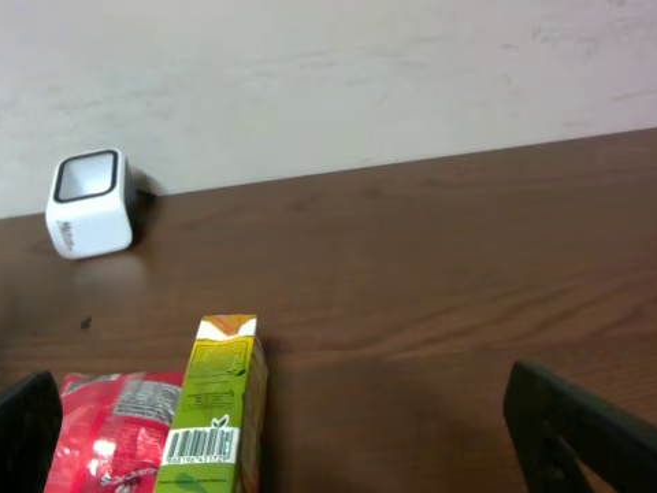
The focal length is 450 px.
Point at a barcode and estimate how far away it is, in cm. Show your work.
Location: (200, 445)
Edge pixels: (167, 445), (237, 445)
Apparent span = 237 - 167 = 70 px
Actual span ≈ 3.5 cm
Depth = focal length × actual span / apparent span = 450 × 3.5 / 70 = 22.5 cm
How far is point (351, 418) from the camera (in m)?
0.280
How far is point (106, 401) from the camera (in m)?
0.270
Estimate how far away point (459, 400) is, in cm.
27.9
